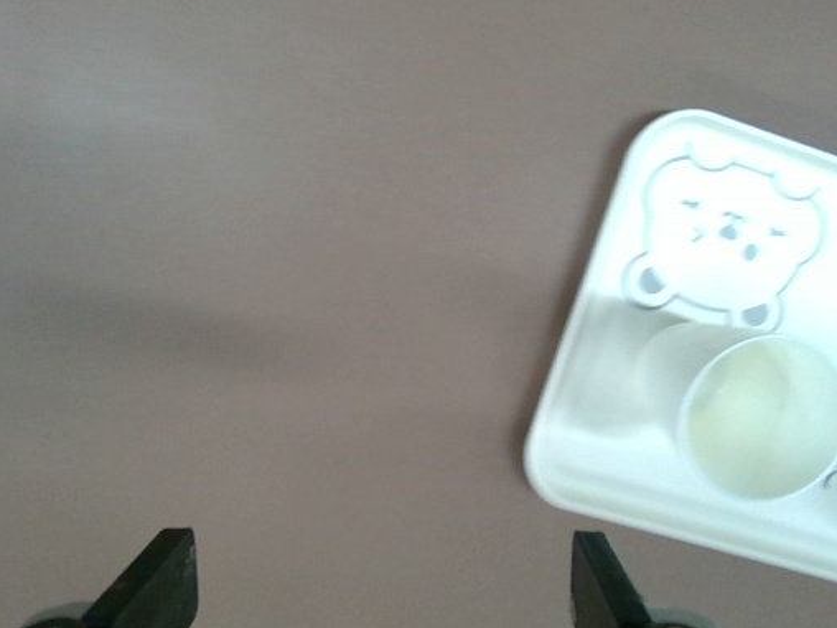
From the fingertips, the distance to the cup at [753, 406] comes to 0.267 m.
